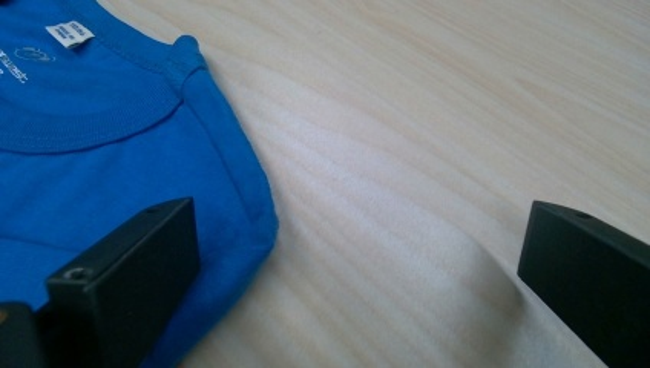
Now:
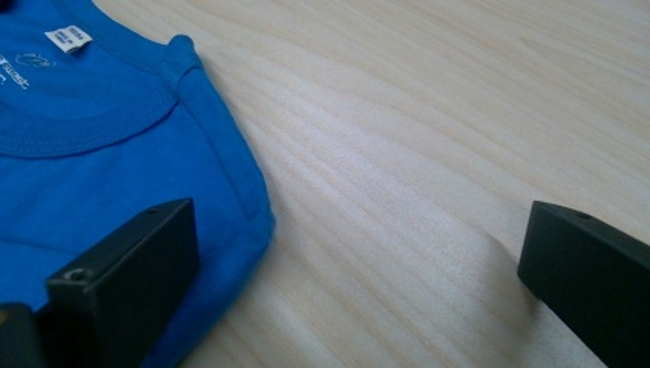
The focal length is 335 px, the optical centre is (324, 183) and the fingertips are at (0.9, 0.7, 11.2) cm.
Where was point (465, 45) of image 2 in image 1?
[460, 83]
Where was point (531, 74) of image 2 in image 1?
[527, 117]
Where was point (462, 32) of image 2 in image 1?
[457, 69]
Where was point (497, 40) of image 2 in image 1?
[493, 80]
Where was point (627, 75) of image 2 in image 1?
[621, 123]
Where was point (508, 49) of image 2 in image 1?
[504, 90]
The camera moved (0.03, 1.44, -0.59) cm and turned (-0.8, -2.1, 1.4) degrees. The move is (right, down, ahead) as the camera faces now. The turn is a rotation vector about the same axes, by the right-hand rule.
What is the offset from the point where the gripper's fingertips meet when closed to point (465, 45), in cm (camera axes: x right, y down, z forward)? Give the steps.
Match in image 1: (460, 83)
Lens distortion: small
Without the rotation = (460, 83) rotated by (0.8, 2.1, -1.4) degrees = (473, 73)
Disparity in y = 73 - 45 = 28 px
Pixels from centre = 73 - 183 = -110 px
Depth = (focal length * move down - pixels from centre * move ahead) / disparity = (335 * 1.44 - (-110) * (-0.59)) / 28 = (482.4 - 64.9) / 28 = 417.5 / 28 = 14.9 cm
Right of the camera = (x - centre x) * depth / focal length = (465 - 324) * 14.9 / 335 = 6.3 cm
Down from the camera = (y - centre y) * depth / focal length = (45 - 183) * 14.9 / 335 = -6.1 cm
Offset = (right, down, depth) - fingertips = (6.3, -6.1, 14.9) - (0.9, 0.7, 11.2) = (5.4, -6.8, 3.7) cm
If I closed now, would that point be between the fingertips? no
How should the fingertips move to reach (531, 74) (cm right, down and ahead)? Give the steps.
Match in image 1: (527, 117)
Lens distortion: small
Without the rotation = (527, 117) rotated by (0.8, 2.1, -1.4) degrees = (543, 105)
Disparity in y = 105 - 74 = 31 px
Pixels from centre = 105 - 183 = -78 px
Depth = (focal length * move down - pixels from centre * move ahead) / disparity = (335 * 1.44 - (-78) * (-0.59)) / 31 = (482.4 - 46.02) / 31 = 436.38 / 31 = 14.1 cm
Right of the camera = (x - centre x) * depth / focal length = (531 - 324) * 14.1 / 335 = 8.7 cm
Down from the camera = (y - centre y) * depth / focal length = (74 - 183) * 14.1 / 335 = -4.6 cm
Offset = (right, down, depth) - fingertips = (8.7, -4.6, 14.1) - (0.9, 0.7, 11.2) = (7.8, -5.3, 2.9) cm
If I closed now, would that point be between the fingertips? no
